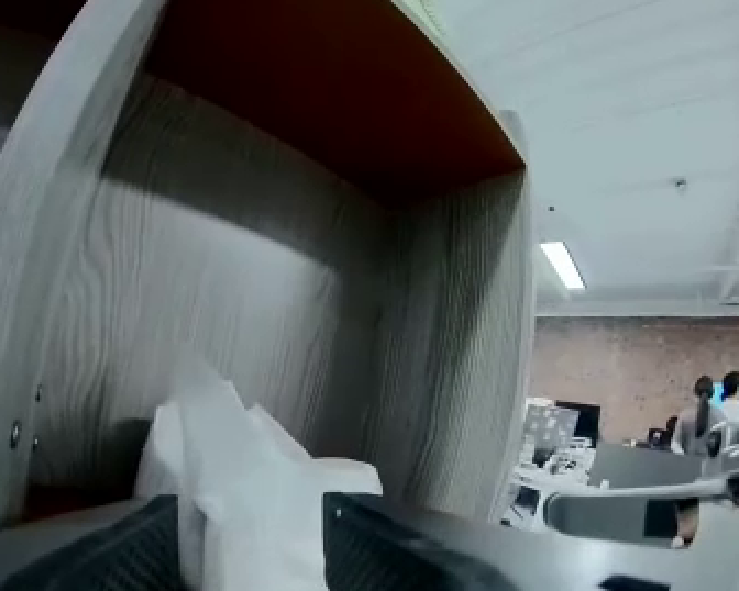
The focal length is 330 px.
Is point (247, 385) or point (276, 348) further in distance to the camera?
point (276, 348)

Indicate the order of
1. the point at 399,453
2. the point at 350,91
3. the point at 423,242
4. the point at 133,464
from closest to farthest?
the point at 133,464, the point at 350,91, the point at 399,453, the point at 423,242

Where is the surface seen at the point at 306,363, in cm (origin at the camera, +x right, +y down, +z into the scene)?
(-4.4, 5.0, 23.8)

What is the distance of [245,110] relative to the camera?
0.207m

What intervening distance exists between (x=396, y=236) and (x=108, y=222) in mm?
234

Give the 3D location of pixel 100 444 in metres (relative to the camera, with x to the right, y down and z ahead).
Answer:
(-0.139, 0.080, 0.125)

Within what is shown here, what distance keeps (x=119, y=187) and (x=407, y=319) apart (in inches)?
8.99

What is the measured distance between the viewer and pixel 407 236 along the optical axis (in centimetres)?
30.3

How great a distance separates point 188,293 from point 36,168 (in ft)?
0.481

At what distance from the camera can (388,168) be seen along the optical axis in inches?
10.53

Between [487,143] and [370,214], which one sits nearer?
[487,143]

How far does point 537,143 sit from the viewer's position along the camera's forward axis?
7.595 feet

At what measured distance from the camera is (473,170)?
10.16 inches

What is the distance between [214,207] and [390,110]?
0.419 ft

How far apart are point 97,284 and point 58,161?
0.416 ft

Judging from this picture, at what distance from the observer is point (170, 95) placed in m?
0.174

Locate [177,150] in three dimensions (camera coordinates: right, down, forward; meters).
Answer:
(-0.111, -0.095, 0.175)

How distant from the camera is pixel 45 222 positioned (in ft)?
0.147

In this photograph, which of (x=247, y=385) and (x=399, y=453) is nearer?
(x=247, y=385)

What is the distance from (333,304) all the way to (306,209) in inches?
2.99

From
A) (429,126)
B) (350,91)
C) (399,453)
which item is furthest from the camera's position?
(399,453)

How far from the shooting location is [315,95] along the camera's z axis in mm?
197

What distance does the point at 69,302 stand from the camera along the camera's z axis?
121 mm
